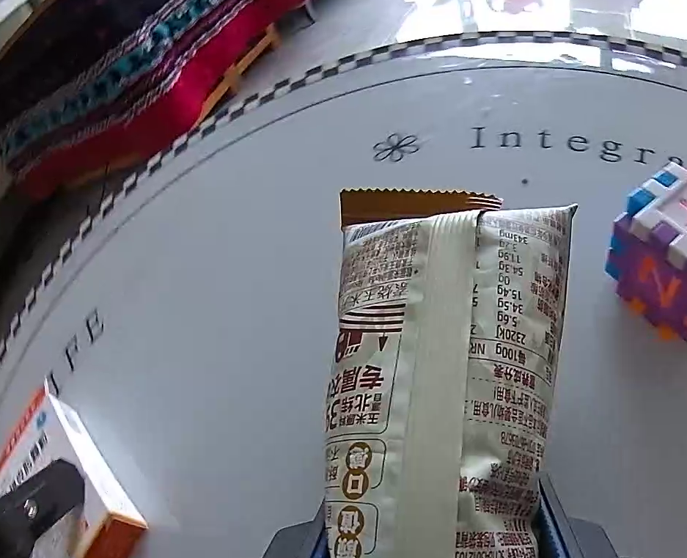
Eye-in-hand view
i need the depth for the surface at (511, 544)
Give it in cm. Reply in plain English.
It's roughly 6.9 cm from the lens.
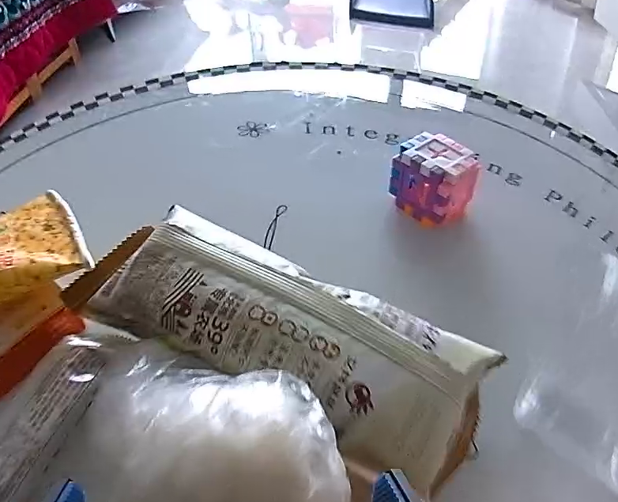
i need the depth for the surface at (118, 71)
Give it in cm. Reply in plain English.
It's roughly 149.8 cm from the lens.
